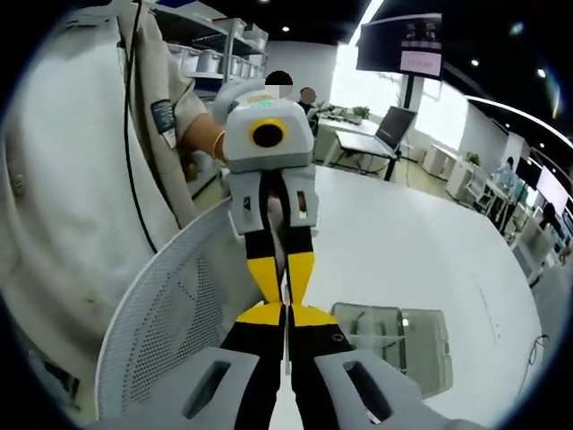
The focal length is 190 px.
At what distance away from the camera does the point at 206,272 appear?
8.54 inches

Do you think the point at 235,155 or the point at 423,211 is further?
the point at 423,211

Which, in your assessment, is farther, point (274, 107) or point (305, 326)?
point (274, 107)

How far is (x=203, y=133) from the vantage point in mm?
286

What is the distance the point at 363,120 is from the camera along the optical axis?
9.735 ft

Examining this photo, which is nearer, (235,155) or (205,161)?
(235,155)

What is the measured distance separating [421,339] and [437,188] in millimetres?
3841

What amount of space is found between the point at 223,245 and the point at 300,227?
0.139 m

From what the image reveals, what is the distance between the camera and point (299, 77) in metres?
3.591

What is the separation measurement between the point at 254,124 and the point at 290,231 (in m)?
0.086

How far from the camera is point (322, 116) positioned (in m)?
2.563

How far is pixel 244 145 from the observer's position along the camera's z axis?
0.455ft

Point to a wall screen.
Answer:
(403, 46)

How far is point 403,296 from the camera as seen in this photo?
301 mm

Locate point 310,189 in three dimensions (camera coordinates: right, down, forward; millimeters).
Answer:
(20, -26, 163)

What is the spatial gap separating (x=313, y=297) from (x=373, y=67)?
1.079 meters

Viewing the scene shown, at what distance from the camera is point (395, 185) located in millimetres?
723

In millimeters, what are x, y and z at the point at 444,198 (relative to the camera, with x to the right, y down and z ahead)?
(2789, -366, 2488)
